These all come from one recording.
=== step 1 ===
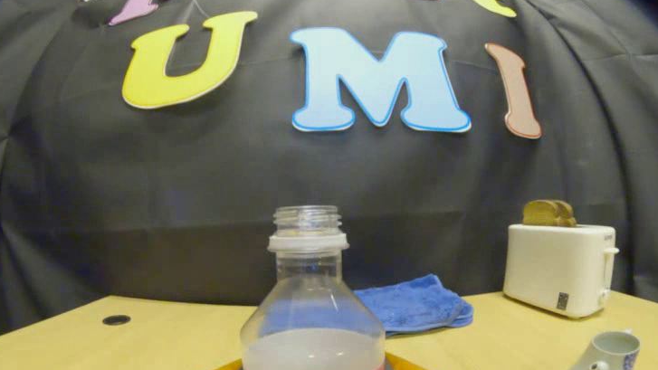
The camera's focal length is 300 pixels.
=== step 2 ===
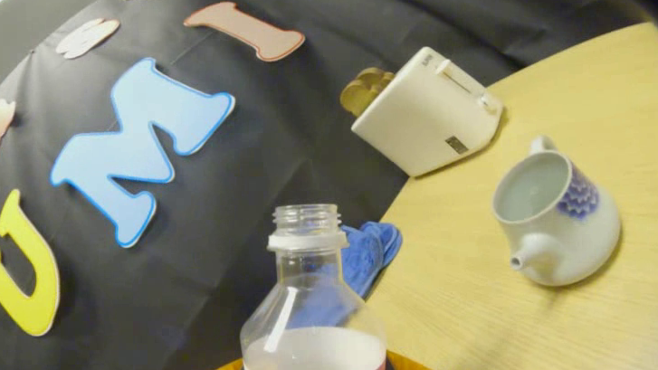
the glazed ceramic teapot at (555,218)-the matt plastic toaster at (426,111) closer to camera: The glazed ceramic teapot
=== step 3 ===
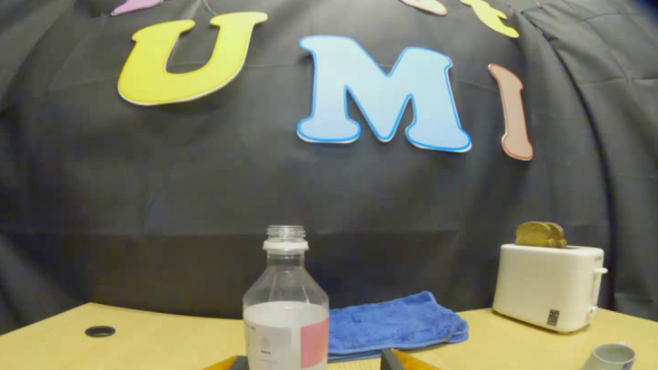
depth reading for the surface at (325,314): 18.6 cm
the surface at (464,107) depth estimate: 63.2 cm
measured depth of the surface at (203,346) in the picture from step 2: 45.0 cm
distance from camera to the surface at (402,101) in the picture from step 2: 37.9 cm
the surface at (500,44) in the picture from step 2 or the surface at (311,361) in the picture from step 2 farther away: The surface at (500,44) in the picture from step 2
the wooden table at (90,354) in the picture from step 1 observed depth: 24.4 cm
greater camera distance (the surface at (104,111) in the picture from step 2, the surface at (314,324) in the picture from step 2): The surface at (104,111) in the picture from step 2
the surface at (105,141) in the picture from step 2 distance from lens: 47.1 cm
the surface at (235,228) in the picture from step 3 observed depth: 50.8 cm
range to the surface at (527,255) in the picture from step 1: 46.0 cm
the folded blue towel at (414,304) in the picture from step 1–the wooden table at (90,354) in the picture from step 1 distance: 54.4 cm
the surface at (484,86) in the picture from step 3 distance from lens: 66.2 cm
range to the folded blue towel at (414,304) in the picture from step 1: 43.9 cm
